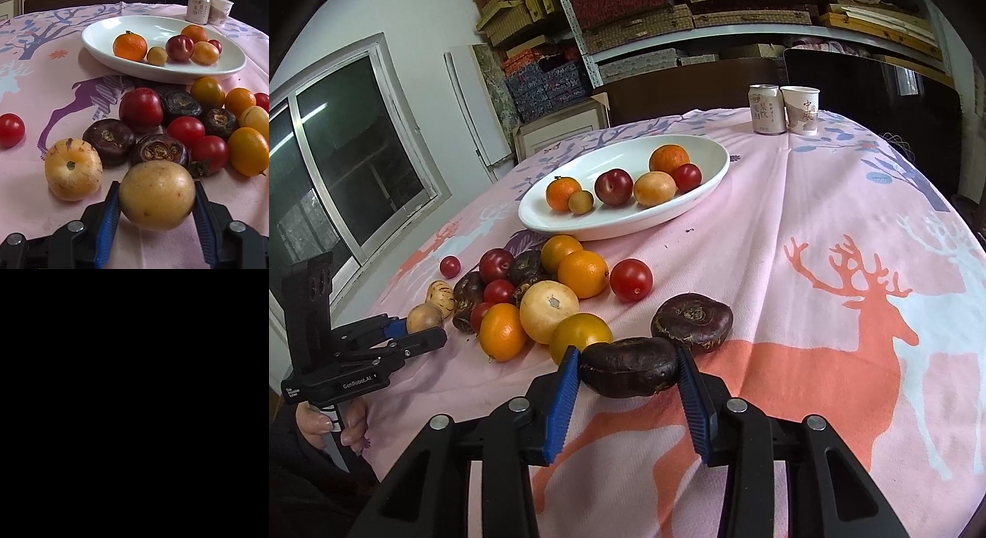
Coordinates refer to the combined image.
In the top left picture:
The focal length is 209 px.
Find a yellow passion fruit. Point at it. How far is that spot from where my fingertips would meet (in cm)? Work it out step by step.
Where the fingertips would meet: at (155, 190), depth ≈ 13.1 cm
Yellow passion fruit: at (157, 196), depth ≈ 9.4 cm
Ahead = object depth - fingertip depth = 9.4 - 13.1 = -3.7 cm
Right of the fingertips ≈ 0.1 cm
Down from the fingertips ≈ -0.7 cm
Distance = sqrt(ahead^2 + right^2 + down^2) = sqrt((-3.7)^2 + 0.1^2 + (-0.7)^2) = 3.8 cm
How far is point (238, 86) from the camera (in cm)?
27.8
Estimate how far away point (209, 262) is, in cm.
7.0
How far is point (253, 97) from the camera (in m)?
0.21
